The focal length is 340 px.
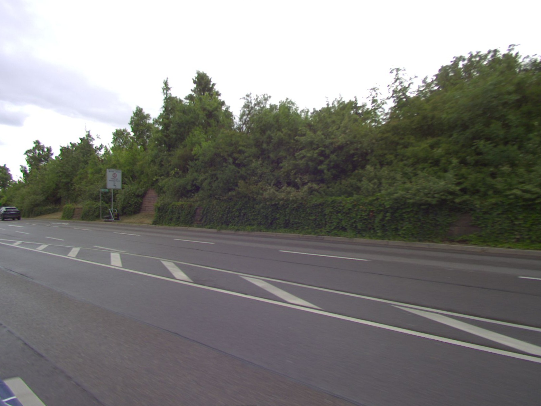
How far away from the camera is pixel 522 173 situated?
1026cm

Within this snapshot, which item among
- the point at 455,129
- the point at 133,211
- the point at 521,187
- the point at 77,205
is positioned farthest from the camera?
the point at 77,205

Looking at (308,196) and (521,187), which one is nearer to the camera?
(521,187)

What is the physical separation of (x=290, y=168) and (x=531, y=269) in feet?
34.6

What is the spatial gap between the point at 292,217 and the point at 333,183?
2.36m

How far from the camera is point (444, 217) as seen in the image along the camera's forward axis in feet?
37.1

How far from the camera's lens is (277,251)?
421 inches

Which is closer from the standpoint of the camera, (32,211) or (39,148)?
(32,211)

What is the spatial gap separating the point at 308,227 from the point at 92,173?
94.2 feet

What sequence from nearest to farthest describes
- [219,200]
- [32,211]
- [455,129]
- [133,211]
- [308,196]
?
[455,129] < [308,196] < [219,200] < [133,211] < [32,211]

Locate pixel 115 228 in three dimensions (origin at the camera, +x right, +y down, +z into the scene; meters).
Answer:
(-11.04, 1.79, 23.38)

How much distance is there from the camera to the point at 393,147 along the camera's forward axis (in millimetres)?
13833

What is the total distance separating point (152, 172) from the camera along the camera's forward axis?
28039mm

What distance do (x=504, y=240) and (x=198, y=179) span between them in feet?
51.9

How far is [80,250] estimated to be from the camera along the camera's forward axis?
11538mm

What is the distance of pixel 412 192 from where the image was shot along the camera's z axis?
38.5 ft

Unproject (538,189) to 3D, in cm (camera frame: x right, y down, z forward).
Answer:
(723, -36, 962)

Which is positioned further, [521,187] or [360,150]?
[360,150]

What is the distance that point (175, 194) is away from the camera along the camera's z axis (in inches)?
951

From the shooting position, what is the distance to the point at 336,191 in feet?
47.1

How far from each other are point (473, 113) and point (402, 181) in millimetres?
2976

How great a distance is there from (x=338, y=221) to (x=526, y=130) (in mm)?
6487

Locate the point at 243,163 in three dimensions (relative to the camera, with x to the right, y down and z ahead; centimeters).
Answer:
(-152, -214, 1861)
